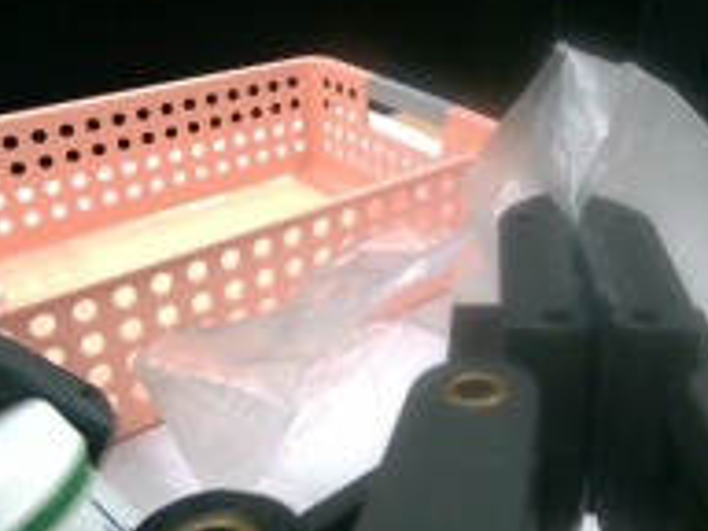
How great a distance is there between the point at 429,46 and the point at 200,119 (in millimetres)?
1064

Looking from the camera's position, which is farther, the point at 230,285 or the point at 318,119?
the point at 318,119

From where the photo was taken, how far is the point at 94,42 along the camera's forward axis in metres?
1.179

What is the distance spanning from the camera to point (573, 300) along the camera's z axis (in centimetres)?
8.4

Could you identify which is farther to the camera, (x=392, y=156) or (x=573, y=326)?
(x=392, y=156)

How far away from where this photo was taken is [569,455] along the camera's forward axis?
3.17 inches

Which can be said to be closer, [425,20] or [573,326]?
[573,326]

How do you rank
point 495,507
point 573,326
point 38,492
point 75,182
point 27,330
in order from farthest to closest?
point 75,182 → point 27,330 → point 38,492 → point 573,326 → point 495,507

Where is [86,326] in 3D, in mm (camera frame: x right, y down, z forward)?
(-97, 22, 322)

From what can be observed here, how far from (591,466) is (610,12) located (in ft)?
4.913

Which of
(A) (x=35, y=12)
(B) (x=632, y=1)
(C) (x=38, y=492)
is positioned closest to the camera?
(C) (x=38, y=492)

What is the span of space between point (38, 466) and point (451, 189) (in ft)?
0.870

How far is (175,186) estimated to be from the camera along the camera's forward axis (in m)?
0.541

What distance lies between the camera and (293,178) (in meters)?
0.580

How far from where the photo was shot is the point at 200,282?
1.137 feet

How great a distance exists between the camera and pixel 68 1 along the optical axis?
113.8 cm

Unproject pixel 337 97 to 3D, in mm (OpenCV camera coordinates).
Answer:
(-9, -115, 557)

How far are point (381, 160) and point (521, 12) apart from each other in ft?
3.445

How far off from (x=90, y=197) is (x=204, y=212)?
67mm

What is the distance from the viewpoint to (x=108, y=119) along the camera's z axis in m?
0.504

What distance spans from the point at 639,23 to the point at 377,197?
48.31 inches

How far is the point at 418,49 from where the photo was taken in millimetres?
1515

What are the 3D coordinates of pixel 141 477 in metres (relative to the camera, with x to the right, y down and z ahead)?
(-0.081, 0.083, 0.337)
